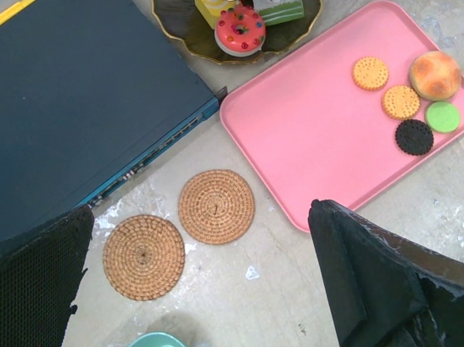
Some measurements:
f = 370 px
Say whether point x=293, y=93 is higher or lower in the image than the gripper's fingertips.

higher

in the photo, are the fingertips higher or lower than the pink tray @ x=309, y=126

lower

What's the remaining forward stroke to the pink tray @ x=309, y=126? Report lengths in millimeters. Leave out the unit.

273

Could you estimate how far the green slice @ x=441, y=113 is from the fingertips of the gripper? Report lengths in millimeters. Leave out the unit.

449

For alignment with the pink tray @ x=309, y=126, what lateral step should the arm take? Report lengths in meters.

0.121 right

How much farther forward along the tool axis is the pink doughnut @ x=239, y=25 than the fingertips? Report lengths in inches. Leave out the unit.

14.2

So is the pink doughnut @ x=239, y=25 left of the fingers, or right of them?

right

